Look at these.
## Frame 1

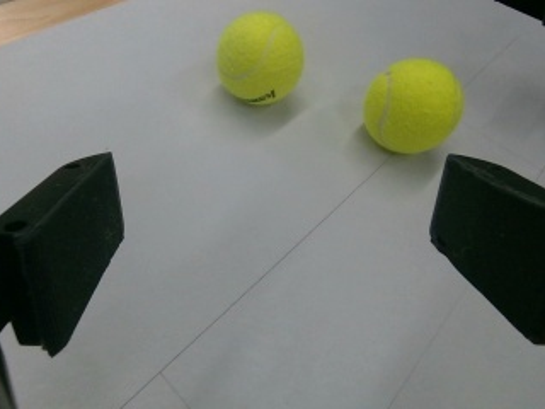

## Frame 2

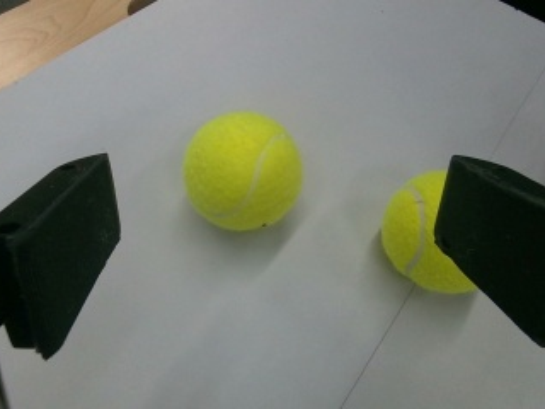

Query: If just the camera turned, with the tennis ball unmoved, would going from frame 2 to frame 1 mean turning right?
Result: no
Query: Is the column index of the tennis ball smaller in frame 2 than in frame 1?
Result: yes
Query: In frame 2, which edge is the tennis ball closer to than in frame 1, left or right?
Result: left
